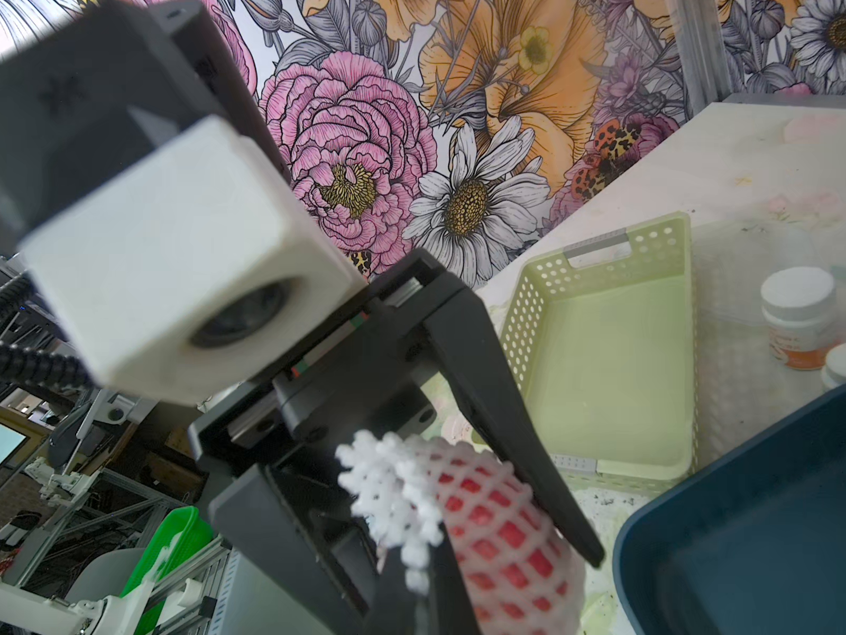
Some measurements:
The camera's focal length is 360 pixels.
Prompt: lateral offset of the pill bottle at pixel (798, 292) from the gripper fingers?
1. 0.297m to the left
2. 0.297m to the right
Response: 2

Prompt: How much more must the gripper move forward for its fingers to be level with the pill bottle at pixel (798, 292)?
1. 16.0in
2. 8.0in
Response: 2

